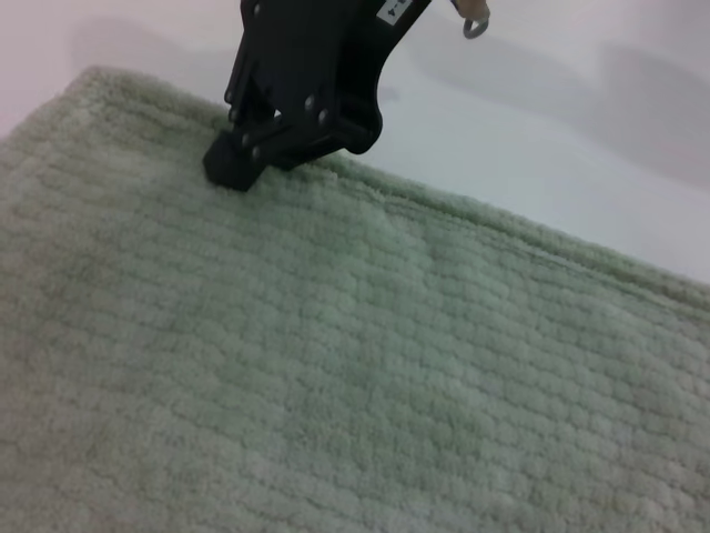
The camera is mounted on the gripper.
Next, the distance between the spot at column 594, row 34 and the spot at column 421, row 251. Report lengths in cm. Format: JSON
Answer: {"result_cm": 25.6}
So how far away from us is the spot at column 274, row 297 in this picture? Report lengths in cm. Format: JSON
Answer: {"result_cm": 26.3}
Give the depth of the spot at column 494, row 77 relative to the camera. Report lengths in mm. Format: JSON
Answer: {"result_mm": 400}
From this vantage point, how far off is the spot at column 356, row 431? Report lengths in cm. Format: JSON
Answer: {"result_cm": 23.5}
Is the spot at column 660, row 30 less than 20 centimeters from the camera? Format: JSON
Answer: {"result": false}
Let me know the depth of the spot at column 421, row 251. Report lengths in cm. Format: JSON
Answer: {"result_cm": 29.3}
